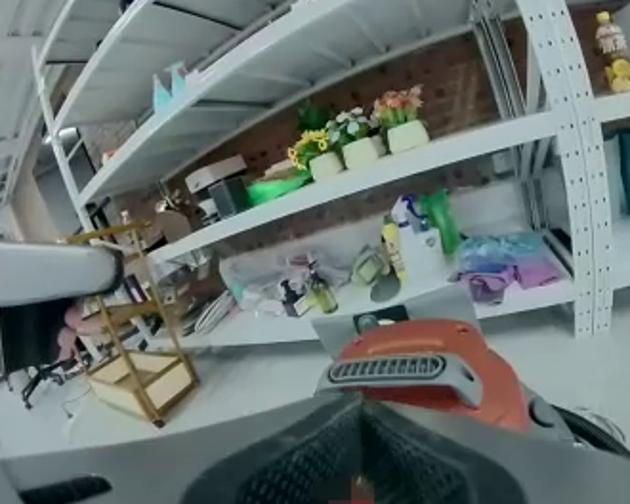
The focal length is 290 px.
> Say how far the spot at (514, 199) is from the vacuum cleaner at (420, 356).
45.7 inches
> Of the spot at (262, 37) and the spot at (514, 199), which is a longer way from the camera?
The spot at (514, 199)
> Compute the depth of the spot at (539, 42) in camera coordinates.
15.8 inches
